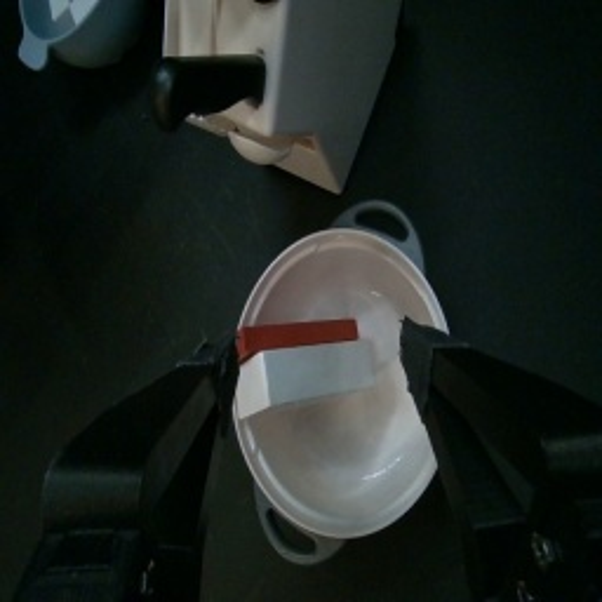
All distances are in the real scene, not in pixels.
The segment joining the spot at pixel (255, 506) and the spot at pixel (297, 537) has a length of 3.1 cm.
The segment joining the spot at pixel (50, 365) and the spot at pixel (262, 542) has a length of 21.3 cm.
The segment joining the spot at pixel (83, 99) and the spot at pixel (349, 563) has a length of 37.0 cm.
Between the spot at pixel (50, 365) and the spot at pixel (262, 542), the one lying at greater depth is the spot at pixel (50, 365).
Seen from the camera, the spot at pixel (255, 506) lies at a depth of 23.4 cm.
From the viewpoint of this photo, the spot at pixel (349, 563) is 21.1 cm away.
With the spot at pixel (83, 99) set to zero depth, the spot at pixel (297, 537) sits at -12.2 cm.
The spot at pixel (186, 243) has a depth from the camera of 27.7 cm.
